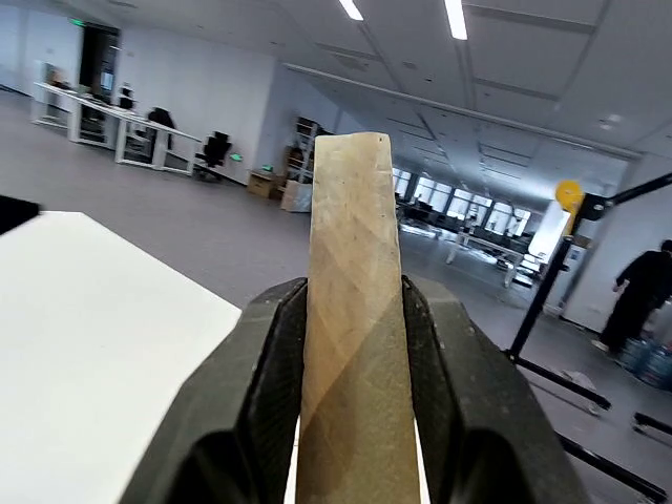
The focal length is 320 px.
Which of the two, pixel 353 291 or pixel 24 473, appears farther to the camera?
pixel 24 473

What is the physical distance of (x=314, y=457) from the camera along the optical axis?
76 mm

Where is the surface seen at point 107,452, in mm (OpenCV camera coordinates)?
(-201, 153, 264)

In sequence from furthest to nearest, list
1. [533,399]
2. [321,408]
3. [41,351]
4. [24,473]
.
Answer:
[41,351] > [24,473] > [321,408] > [533,399]

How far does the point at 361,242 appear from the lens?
94 millimetres

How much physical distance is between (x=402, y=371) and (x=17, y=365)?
0.421m

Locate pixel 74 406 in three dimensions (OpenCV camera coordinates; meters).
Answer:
(-0.254, 0.129, 0.293)

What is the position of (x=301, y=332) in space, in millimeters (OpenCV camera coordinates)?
(-12, 17, 83)

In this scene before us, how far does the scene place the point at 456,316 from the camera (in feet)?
0.228

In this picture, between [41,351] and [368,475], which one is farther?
[41,351]

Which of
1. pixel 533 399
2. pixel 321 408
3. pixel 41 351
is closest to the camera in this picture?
pixel 533 399

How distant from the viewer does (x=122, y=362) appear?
0.361m

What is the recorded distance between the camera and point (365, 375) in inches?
3.14

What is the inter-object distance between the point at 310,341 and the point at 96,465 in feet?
0.943

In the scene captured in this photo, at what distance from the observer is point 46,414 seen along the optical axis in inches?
10.89

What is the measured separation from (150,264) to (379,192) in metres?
0.647

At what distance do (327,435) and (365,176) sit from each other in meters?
0.076

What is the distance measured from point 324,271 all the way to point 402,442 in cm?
4.7

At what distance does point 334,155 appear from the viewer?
0.354 ft

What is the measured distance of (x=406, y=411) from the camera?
0.254ft

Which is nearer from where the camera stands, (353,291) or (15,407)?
(353,291)

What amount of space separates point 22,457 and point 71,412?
2.05 inches

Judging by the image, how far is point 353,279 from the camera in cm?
8.9
